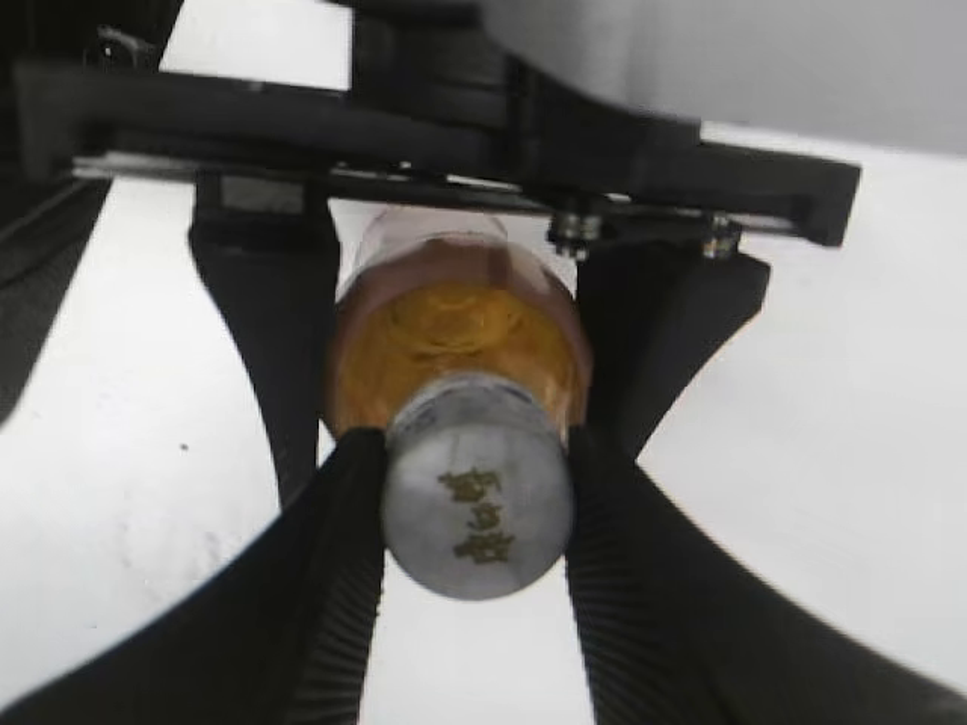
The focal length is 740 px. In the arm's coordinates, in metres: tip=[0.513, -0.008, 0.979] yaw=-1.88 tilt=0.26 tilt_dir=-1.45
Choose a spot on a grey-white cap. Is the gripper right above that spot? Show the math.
Grey-white cap: at (481, 506)
Spot straight below the gripper: (480, 490)
Error right in the image ≈ -0.004 m
Error up in the image ≈ 0.005 m, ignoring height (the point only appears below the landing spot because of the viewpoint)
Image right, in the arm's axes = (cos(yaw), sin(yaw)) = (cos(-1.88), sin(-1.88)) = (-0.304, -0.953)
Image up, in the arm's axes = (-sin(yaw), cos(yaw)) = (0.953, -0.304)
Move = error right × image right + error up × image up = -0.004 × (-0.304, -0.953) + 0.005 × (0.953, -0.304) = (0.006, 0.002) m
Target = tip + move = (0.513, -0.008) + (0.006, 0.002) = (0.519, -0.006) m
Distance to move = √(0.006² + 0.002²) = 0.006 m
Lined up (within 0.02 m)? 0.006 < 0.02, so yes
